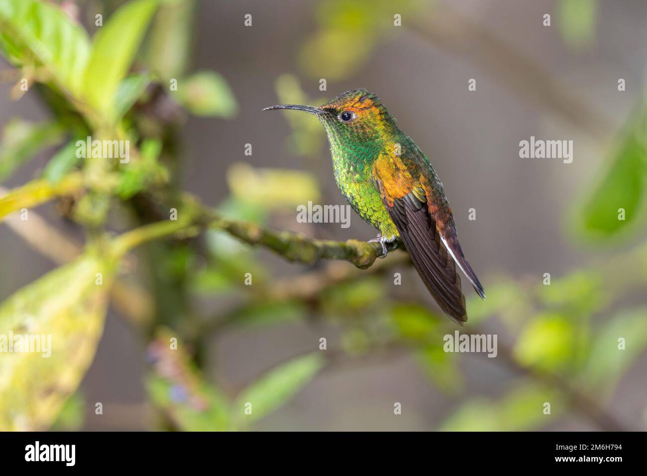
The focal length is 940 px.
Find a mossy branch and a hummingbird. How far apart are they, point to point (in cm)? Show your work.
Mossy branch: at (256, 237), depth ≈ 29.5 cm
Hummingbird: at (395, 191), depth ≈ 28.7 cm
Gap in the image plane ≈ 4.5 cm
Depth gap = 29.5 − 28.7 = 0.8 cm
Distance = √(gap in the image plane² + depth gap²) = √(4.5² + 0.8²) = 4.6 cm
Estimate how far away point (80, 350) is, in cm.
41.4
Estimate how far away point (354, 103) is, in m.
0.295
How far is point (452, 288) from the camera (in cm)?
25.8
